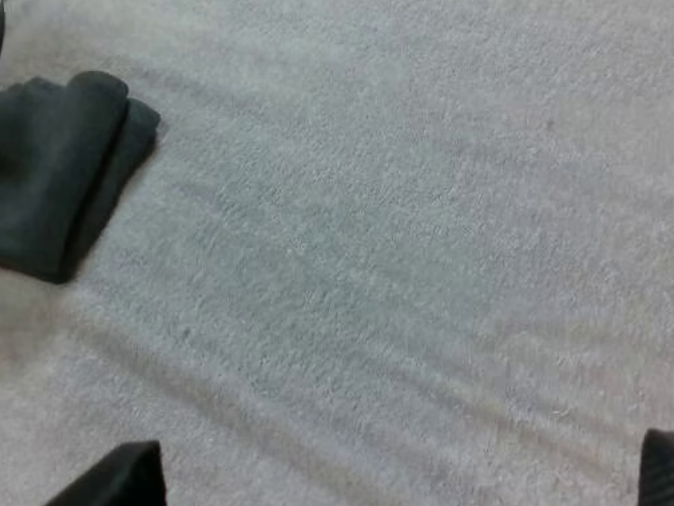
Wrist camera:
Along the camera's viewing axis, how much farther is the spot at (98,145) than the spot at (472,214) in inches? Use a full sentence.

Relative to the spot at (472,214), the spot at (98,145) is further back by 3.0 inches.

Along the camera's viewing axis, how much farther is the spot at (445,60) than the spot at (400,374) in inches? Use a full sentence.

Relative to the spot at (400,374), the spot at (445,60) is further back by 4.1 inches.

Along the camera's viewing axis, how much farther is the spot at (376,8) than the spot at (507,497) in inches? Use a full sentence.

Relative to the spot at (507,497), the spot at (376,8) is further back by 7.9 inches.

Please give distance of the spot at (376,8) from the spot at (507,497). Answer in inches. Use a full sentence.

The Euclidean distance from the spot at (376,8) to the spot at (507,497) measures 14.4 inches.

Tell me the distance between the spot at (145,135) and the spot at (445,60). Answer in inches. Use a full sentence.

distance from the spot at (145,135) to the spot at (445,60) is roughly 8.9 inches

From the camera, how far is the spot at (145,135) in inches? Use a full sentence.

Looking through the camera, the spot at (145,135) is about 24.0 inches away.

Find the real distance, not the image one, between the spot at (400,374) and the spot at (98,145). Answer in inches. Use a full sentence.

The spot at (400,374) and the spot at (98,145) sit about 10.7 inches from each other.

